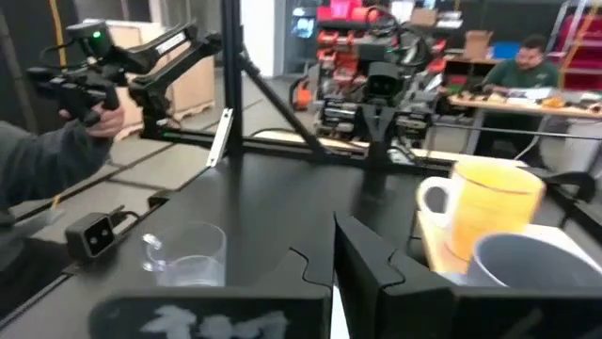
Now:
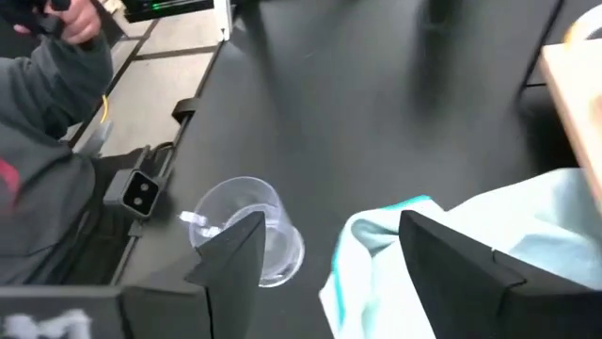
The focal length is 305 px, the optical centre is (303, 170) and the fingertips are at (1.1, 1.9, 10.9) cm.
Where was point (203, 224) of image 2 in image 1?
[158, 249]
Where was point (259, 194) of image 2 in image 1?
[210, 244]
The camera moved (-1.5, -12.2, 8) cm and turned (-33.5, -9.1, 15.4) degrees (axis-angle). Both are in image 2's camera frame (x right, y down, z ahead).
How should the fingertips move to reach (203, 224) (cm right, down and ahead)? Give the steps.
In image 1: (158, 249)
Lens distortion: small
Corrected for the turn = (158, 249) rotated by (33.5, 9.1, -15.4) degrees = (216, 96)
Disparity in y = 96 − 224 = -128 px
Pixels from centre = 96 − 170 = -74 px
Depth = (focal length × move down − pixels from centre × move ahead) ÷ disparity = (305 × (-12.2) − (-74) × 8) ÷ (-128) = (-3721 − (-592)) ÷ (-128) = -3129 ÷ (-128) = 24.4 cm
Right of the camera = (x − centre x) × depth ÷ focal length = (203 − 303) × 24.4 ÷ 305 = -8.0 cm
Down from the camera = (y − centre y) × depth ÷ focal length = (224 − 170) × 24.4 ÷ 305 = 4.3 cm
Offset = (right, down, depth) − fingertips = (-8.0, 4.3, 24.4) − (1.1, 1.9, 10.9) = (-9.1, 2.4, 13.5) cm
Between the fingers? no
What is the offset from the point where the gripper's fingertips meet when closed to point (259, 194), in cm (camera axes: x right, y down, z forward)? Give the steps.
In image 1: (210, 244)
Lens distortion: small
Corrected for the turn = (210, 244) rotated by (33.5, 9.1, -15.4) degrees = (259, 78)
Disparity in y = 78 − 194 = -116 px
Pixels from centre = 78 − 170 = -92 px
Depth = (focal length × move down − pixels from centre × move ahead) ÷ disparity = (305 × (-12.2) − (-92) × 8) ÷ (-116) = (-3721 − (-736)) ÷ (-116) = -2985 ÷ (-116) = 25.7 cm
Right of the camera = (x − centre x) × depth ÷ focal length = (259 − 303) × 25.7 ÷ 305 = -3.7 cm
Down from the camera = (y − centre y) × depth ÷ focal length = (194 − 170) × 25.7 ÷ 305 = 2.0 cm
Offset = (right, down, depth) − fingertips = (-3.7, 2.0, 25.7) − (1.1, 1.9, 10.9) = (-4.8, 0.1, 14.8) cm
Between the fingers? no
